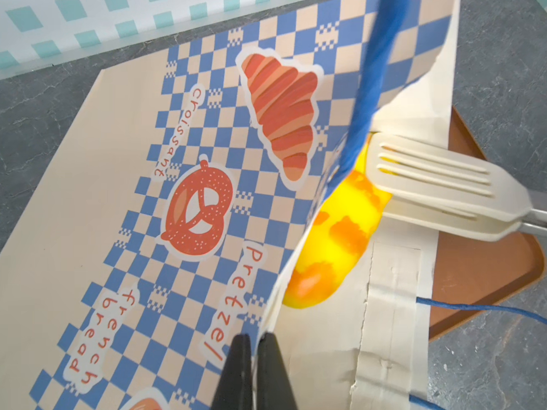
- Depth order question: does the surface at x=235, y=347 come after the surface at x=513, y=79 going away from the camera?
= No
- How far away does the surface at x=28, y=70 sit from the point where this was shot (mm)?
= 371
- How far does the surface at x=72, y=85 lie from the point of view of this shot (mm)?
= 366
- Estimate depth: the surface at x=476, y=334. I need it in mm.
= 373
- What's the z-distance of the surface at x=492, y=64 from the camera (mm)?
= 507
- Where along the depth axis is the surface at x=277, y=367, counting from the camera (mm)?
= 78
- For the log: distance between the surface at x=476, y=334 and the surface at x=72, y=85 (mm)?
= 618
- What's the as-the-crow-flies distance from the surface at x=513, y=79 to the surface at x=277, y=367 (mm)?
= 640
